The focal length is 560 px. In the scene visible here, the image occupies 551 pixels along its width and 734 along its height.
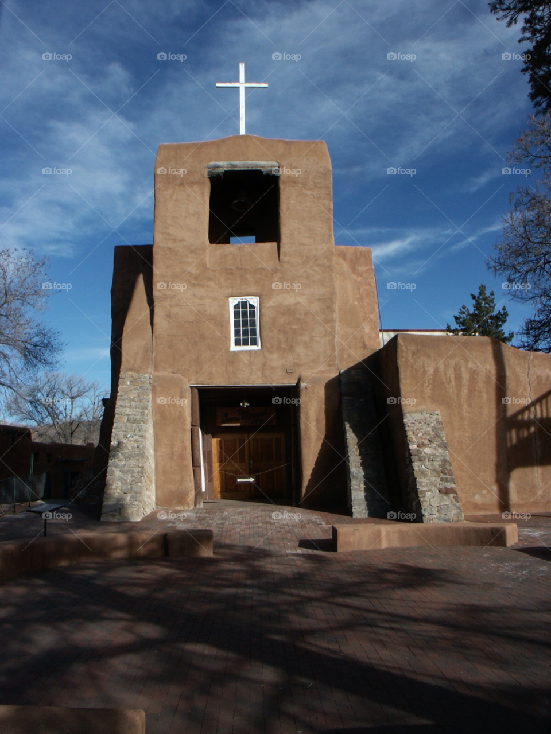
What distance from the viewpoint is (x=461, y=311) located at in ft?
121

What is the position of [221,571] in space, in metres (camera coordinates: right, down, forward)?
(-0.86, 3.24, 8.85)

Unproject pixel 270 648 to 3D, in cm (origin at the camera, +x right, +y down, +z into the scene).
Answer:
(-6, 288, 572)

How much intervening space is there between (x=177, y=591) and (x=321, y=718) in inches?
151

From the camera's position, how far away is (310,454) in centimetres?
1501

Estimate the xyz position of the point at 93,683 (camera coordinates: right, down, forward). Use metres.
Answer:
(-1.60, 2.79, 4.93)

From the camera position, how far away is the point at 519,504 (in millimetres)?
13398

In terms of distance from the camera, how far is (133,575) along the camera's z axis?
8602mm

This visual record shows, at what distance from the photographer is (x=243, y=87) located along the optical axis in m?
16.2

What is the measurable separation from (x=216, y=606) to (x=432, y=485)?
6.17 meters

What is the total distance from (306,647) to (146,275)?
502 inches

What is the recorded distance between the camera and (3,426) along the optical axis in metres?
20.9

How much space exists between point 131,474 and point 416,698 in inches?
390

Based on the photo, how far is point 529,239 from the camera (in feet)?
56.3

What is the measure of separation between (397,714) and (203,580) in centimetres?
454

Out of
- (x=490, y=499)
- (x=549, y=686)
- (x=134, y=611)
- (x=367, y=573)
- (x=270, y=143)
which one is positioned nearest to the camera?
(x=549, y=686)

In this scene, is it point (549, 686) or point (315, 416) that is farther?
point (315, 416)

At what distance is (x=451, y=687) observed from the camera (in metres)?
4.69

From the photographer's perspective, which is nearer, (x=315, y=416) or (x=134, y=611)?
(x=134, y=611)

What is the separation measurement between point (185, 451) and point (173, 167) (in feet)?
26.4

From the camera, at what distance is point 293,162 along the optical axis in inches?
639

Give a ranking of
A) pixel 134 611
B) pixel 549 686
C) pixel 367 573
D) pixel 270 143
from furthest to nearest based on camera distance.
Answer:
1. pixel 270 143
2. pixel 367 573
3. pixel 134 611
4. pixel 549 686

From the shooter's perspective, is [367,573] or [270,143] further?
[270,143]
